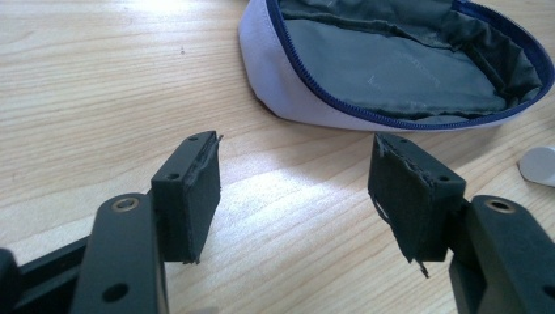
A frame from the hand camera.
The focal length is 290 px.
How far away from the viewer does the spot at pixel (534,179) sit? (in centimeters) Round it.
approximately 20 cm
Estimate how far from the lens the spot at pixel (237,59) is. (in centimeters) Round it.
approximately 18 cm
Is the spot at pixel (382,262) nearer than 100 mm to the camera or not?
no
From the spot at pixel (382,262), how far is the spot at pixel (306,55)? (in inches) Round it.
approximately 5 in
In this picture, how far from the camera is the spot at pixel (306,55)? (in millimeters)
approximately 190 mm
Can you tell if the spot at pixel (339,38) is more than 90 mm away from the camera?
yes
